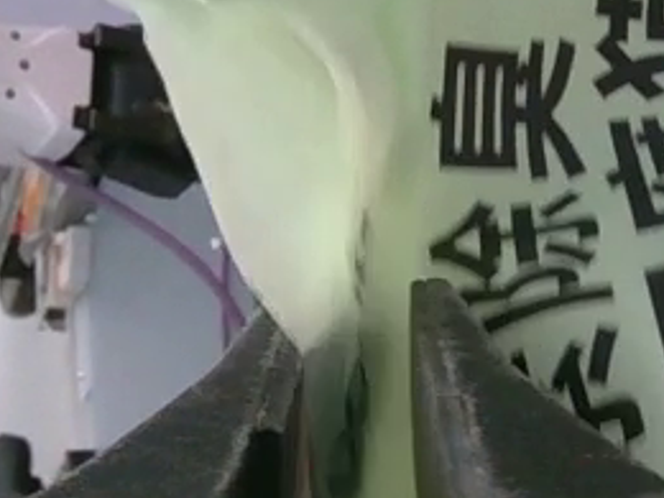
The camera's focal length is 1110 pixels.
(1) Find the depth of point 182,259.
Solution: It's roughly 35.0 in from the lens.
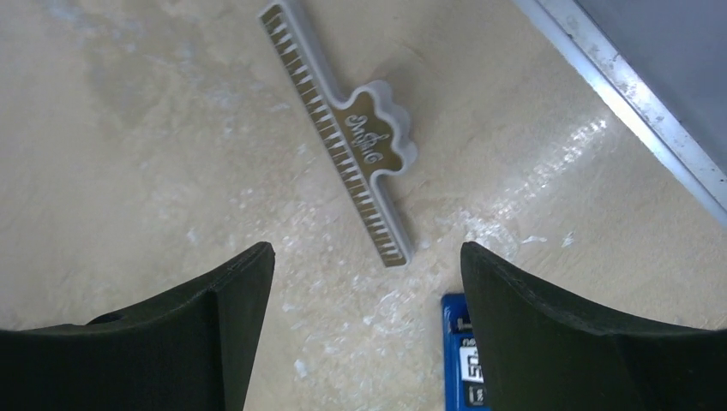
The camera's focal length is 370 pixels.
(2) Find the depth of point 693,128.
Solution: It's roughly 6.8 in from the lens.
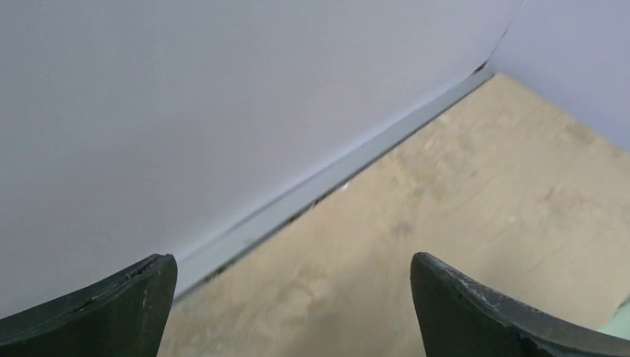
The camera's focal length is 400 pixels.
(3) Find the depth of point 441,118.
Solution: It's roughly 20.1 in from the lens.
